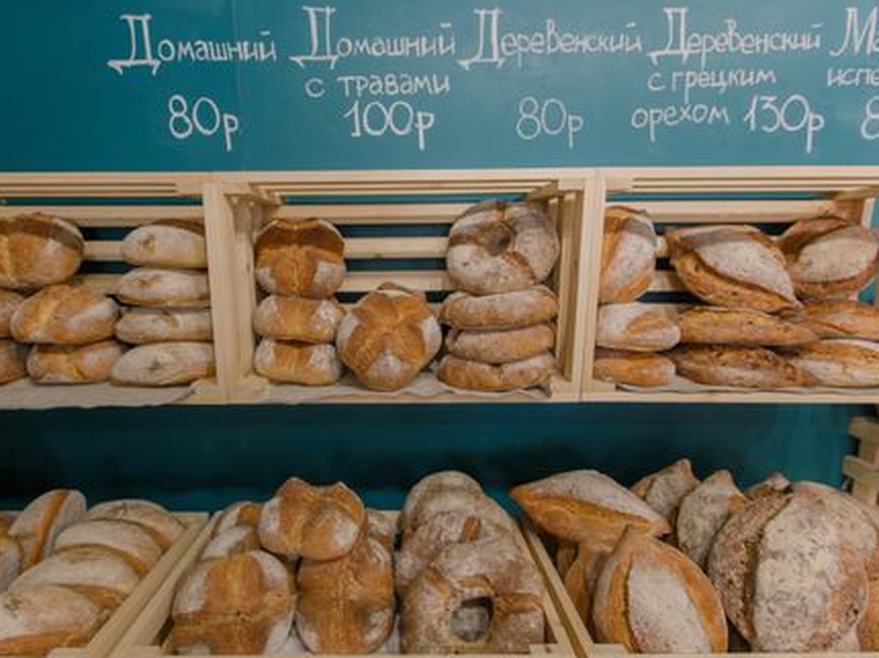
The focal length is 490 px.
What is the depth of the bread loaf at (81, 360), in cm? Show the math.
Endpoints: (26, 360), (123, 352)
Physical size ≈ 24.0 cm
Size in the image = sqrt((123 - 26)^2 + (360 - 352)^2) = 97 px
Depth = focal length * physical size / size in the image = 490 * 24.0 / 97 = 121.2 cm
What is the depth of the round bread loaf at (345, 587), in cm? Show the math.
Endpoints: (365, 535), (364, 654)
Physical size ≈ 26.3 cm
Size in the image = sqrt((365 - 364)^2 + (654 - 535)^2) = 119 px
Depth = focal length * physical size / size in the image = 490 * 26.3 / 119 = 108.3 cm
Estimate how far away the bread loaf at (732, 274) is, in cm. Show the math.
Endpoints: (670, 264), (787, 264)
Physical size ≈ 28.6 cm
Size in the image = 787 - 670 = 117 px
Depth = focal length * physical size / size in the image = 490 * 28.6 / 117 = 119.8 cm
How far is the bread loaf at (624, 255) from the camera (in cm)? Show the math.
Endpoints: (632, 208), (626, 302)
Physical size ≈ 23.1 cm
Size in the image = sqrt((632 - 626)^2 + (302 - 208)^2) = 94 px
Depth = focal length * physical size / size in the image = 490 * 23.1 / 94 = 120.4 cm
